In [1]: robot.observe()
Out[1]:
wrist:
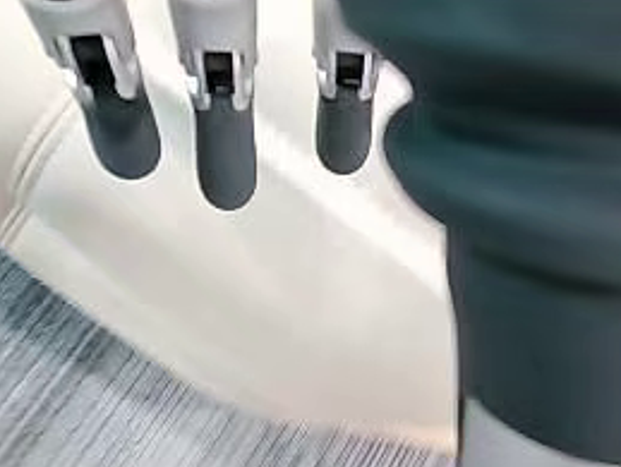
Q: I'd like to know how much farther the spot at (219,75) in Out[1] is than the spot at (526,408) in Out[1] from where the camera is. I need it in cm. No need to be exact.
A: About 9 cm.
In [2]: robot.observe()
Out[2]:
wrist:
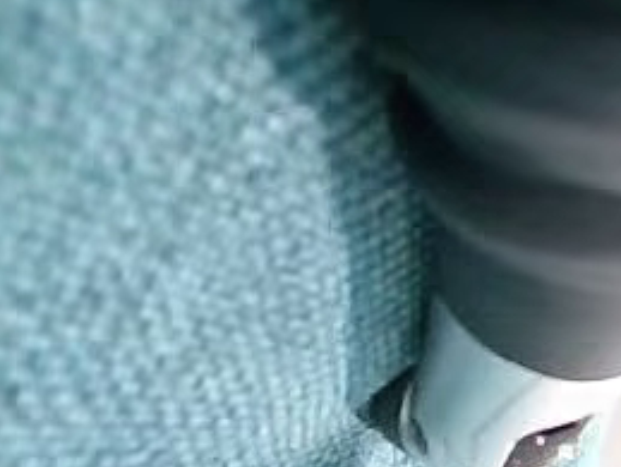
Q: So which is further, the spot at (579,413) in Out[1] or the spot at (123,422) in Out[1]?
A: The spot at (123,422) in Out[1].
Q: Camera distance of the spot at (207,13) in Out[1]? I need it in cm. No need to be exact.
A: About 14 cm.
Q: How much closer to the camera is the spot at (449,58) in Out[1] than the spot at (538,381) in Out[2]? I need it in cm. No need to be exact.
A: 2 cm.
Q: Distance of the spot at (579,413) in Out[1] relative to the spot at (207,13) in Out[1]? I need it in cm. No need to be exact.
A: About 10 cm.
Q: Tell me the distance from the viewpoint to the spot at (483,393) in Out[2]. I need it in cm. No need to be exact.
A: About 9 cm.
